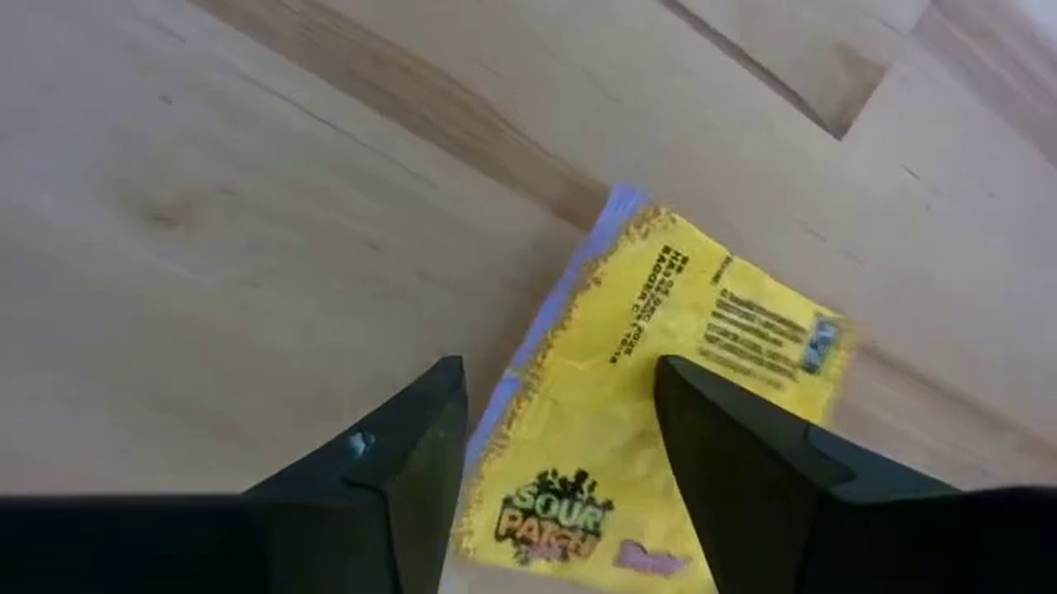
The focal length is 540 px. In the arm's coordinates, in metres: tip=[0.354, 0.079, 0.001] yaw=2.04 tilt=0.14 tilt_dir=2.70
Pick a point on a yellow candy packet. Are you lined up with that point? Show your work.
Yellow candy packet: at (603, 413)
Going straight down, the gripper lands at: (577, 385)
Gap right in the picture ~ 0.006 m
Gap up in the picture ~ -0.005 m
Picture right, in the arm's axes = (cos(yaw), sin(yaw)) = (cos(2.04), sin(2.04)) = (-0.452, 0.892)
Picture up, in the arm's axes = (-sin(yaw), cos(yaw)) = (-0.892, -0.452)
Move = gap right * picture right + gap up * picture up = 0.006 * (-0.452, 0.892) + (-0.005) * (-0.892, -0.452) = (0.002, 0.008) m
New position = tip + move = (0.354, 0.079) + (0.002, 0.008) = (0.356, 0.087) m
Length of the move = sqrt(0.002**2 + 0.008**2) = 0.008 m
Lined up (within 0.02 m)? 0.008 < 0.02, so yes
